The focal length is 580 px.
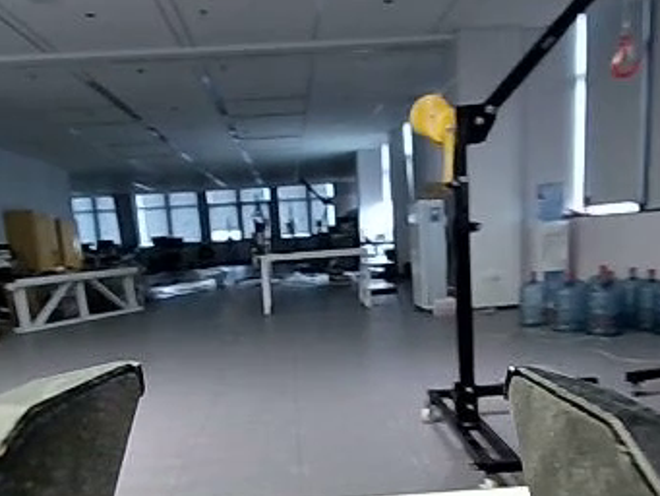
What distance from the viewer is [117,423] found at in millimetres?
85

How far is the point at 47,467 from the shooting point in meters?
0.07

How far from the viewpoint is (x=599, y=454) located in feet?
0.22

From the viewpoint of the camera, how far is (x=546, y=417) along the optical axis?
0.08 m
